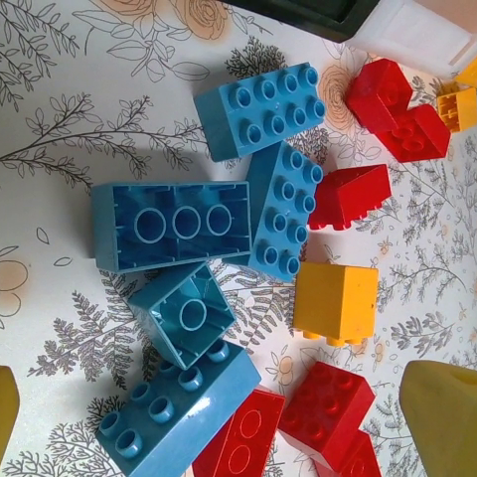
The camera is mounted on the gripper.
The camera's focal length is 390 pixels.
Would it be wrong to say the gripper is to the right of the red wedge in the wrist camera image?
yes

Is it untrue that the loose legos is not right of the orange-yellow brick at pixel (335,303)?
no

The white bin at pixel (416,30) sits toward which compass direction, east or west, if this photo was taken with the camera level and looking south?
west

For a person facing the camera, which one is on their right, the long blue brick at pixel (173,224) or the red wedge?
the long blue brick

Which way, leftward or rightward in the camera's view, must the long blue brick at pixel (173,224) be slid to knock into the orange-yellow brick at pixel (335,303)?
rightward

